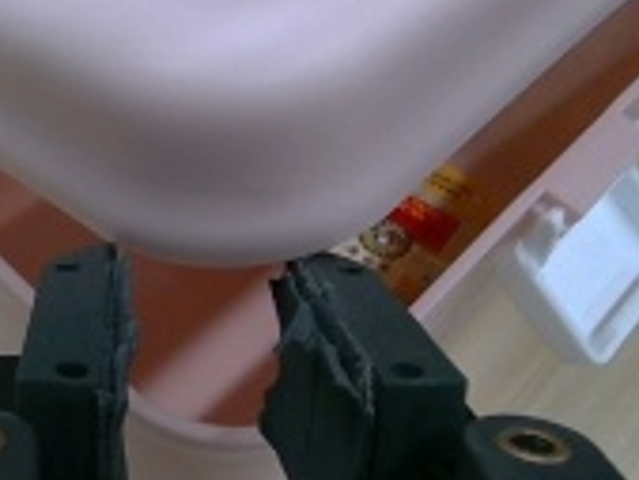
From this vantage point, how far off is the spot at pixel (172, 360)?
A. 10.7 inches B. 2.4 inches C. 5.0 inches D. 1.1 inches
A. 10.7 inches
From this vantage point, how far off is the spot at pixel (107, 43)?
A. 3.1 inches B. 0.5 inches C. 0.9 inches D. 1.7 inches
A. 3.1 inches
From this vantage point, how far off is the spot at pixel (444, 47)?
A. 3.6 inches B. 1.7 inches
A. 3.6 inches
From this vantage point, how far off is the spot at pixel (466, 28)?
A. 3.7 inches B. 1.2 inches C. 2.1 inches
A. 3.7 inches
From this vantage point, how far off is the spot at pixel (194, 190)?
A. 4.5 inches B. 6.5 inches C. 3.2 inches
C. 3.2 inches
